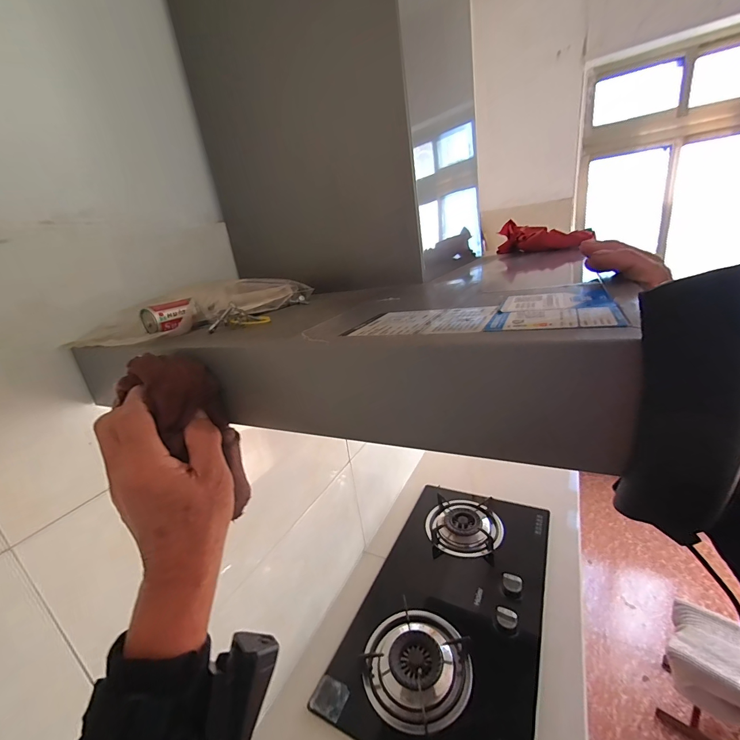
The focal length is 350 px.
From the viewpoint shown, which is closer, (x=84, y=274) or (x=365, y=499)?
(x=84, y=274)

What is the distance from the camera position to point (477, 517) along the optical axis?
1.03m

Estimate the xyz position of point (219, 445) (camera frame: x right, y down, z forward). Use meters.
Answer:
(-0.119, 0.060, 0.277)

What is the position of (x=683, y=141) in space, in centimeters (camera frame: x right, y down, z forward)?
(137.2, -99.9, 153.8)

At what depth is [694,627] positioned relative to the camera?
107.6cm

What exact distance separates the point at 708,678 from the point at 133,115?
1.74 m

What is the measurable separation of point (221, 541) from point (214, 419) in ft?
0.30

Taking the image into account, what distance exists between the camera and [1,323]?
0.34m

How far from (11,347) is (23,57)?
28.7cm

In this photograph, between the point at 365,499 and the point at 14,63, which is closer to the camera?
the point at 14,63

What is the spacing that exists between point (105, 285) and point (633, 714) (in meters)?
1.77

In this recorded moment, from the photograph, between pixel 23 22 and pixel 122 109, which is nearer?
pixel 23 22

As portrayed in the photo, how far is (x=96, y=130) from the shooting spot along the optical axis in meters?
0.41

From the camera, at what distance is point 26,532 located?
14.27 inches

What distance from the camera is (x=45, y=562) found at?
37.8 cm

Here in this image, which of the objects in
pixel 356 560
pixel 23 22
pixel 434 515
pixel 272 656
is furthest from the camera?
pixel 434 515

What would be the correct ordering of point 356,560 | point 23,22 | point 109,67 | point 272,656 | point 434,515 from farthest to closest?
point 434,515
point 356,560
point 109,67
point 23,22
point 272,656

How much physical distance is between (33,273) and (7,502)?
23.2 cm

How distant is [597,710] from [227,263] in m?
1.69

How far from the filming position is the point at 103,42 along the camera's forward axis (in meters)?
0.40

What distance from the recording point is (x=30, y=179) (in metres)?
0.37

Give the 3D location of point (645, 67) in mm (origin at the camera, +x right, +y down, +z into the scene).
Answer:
(1282, -1408, 1632)

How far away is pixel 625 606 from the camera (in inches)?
58.12
